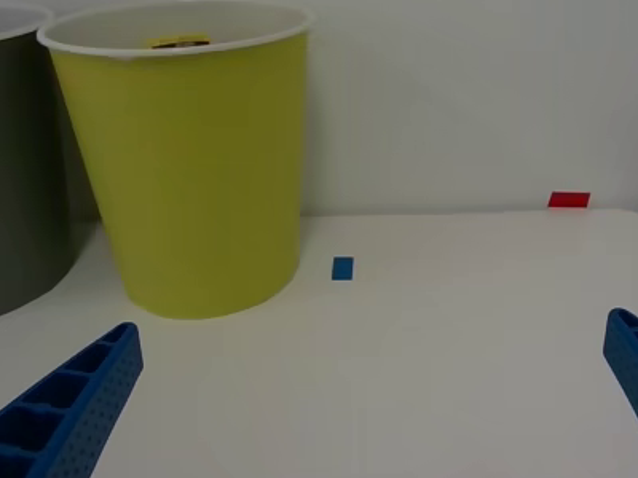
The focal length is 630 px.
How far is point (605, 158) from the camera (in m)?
0.676
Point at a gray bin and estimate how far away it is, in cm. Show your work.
Position in the image: (32, 225)
Endpoints: (34, 8), (34, 297)
Apparent size = 297 - 8 = 289 px
Physical size ≈ 25.2 cm
Depth = focal length × physical size / apparent size = 630 × 25.2 / 289 = 54.9 cm
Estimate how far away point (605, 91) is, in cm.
64.5
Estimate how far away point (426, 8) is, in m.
0.602
